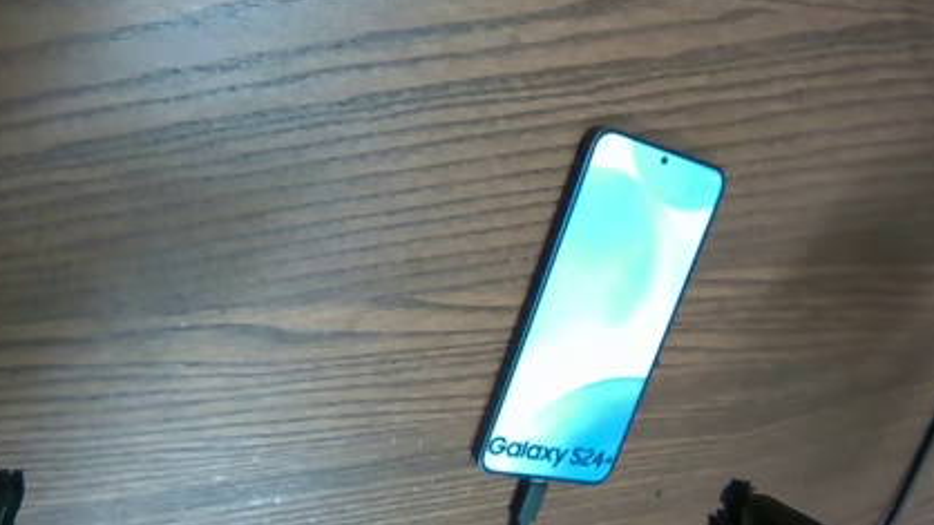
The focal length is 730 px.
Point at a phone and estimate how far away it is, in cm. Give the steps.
Location: (642, 191)
Edge pixels: (539, 477), (660, 148)
Span in the image = sqrt((660 - 539)^2 + (477 - 148)^2) = 351 px
Actual span ≈ 15.5 cm
Depth = focal length * actual span / span in the image = 730 * 15.5 / 351 = 32.2 cm
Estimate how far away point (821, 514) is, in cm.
43.0
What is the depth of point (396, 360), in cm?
29.9
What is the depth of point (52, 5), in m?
0.222
